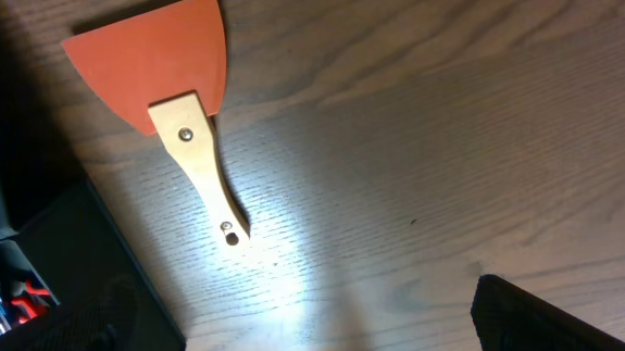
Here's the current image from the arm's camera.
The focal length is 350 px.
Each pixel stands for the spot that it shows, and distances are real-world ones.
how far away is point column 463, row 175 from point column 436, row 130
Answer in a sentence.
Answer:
Measured in 3D, the distance from point column 436, row 130 to point column 463, row 175 is 1.9 inches.
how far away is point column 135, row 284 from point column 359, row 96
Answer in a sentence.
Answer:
Measured in 3D, the distance from point column 359, row 96 to point column 135, row 284 is 9.0 inches.
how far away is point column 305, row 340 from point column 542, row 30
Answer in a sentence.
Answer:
Measured in 3D, the distance from point column 542, row 30 to point column 305, row 340 is 12.8 inches.
